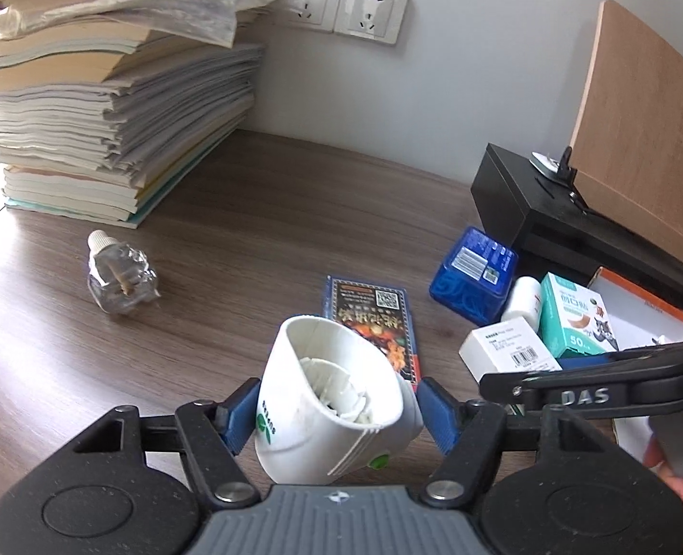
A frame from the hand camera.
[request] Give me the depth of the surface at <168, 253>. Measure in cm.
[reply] ~26.3 cm.
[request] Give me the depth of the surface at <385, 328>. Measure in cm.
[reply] ~22.5 cm.
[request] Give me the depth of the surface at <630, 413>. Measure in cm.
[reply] ~10.9 cm.
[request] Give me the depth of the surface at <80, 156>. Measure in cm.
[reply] ~22.0 cm.
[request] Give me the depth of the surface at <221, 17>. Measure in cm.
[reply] ~15.9 cm.
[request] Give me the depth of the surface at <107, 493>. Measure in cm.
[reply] ~4.8 cm.
